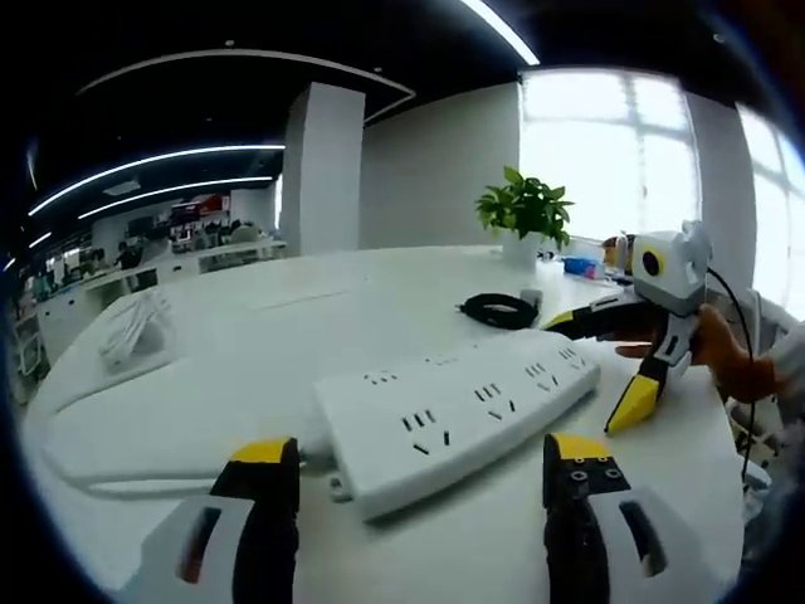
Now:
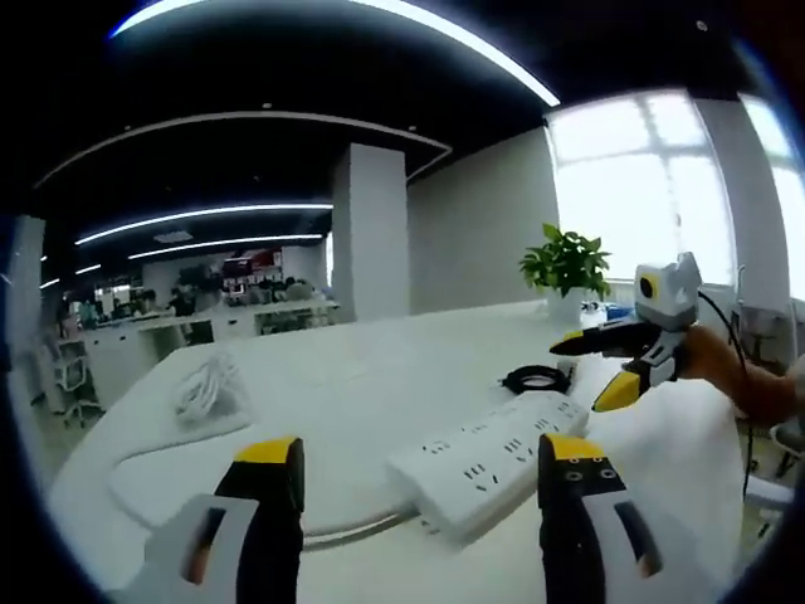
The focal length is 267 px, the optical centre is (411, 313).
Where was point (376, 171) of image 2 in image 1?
[335, 112]
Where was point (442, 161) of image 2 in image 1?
[403, 105]
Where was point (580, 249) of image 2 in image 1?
[541, 196]
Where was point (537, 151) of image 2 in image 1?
[506, 105]
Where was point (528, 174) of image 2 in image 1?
[493, 125]
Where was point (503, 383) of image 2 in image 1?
[461, 309]
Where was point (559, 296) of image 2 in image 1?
[516, 238]
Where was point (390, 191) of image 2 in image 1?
[347, 133]
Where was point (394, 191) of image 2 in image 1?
[350, 133]
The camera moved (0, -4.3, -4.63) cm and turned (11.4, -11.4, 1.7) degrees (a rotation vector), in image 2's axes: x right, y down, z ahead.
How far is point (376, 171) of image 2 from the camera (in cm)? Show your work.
Match in image 1: (335, 112)
Lens distortion: too large to triangulate
Estimated depth ≈ 271.8 cm
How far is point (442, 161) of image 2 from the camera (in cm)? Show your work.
Match in image 1: (403, 105)
Lens distortion: too large to triangulate
Estimated depth ≈ 291.8 cm
